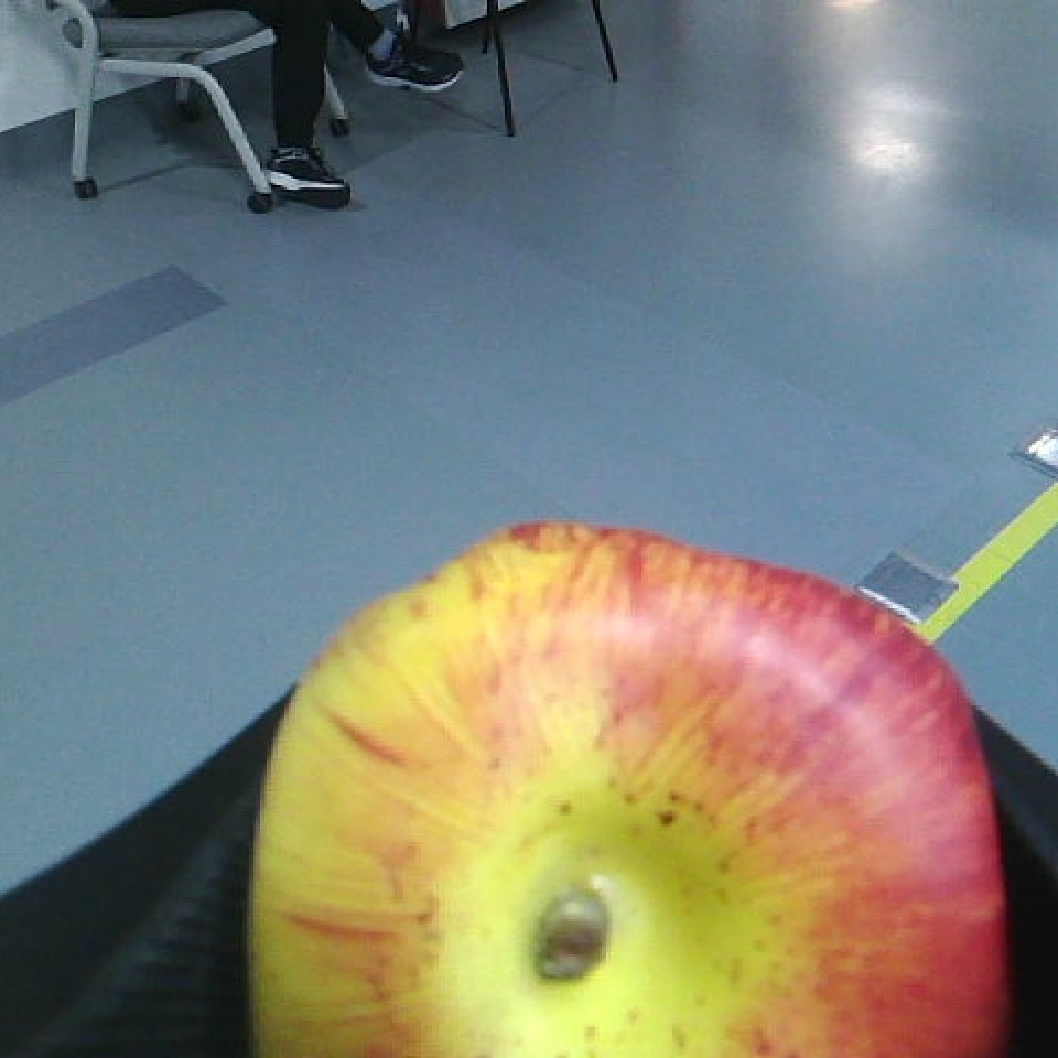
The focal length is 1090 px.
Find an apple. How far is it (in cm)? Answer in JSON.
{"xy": [620, 792], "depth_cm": 8.7}
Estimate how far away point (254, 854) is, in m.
0.086
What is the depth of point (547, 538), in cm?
10.0
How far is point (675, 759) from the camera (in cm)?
8.8
